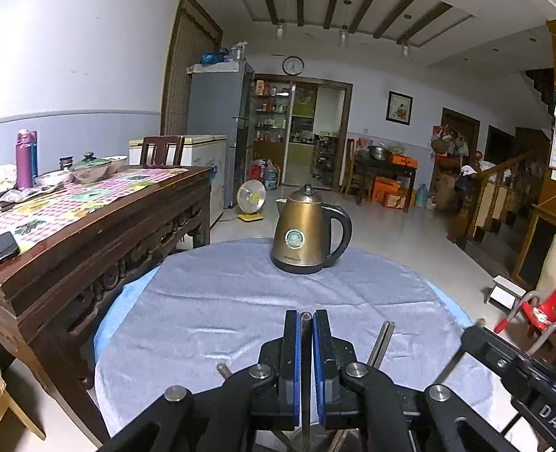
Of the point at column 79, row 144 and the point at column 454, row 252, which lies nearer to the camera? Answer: The point at column 79, row 144.
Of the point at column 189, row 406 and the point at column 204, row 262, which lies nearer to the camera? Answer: The point at column 189, row 406.
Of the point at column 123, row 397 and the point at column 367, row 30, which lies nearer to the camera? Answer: The point at column 123, row 397.
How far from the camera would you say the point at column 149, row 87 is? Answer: 200 cm.
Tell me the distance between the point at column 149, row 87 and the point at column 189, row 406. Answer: 259 cm.
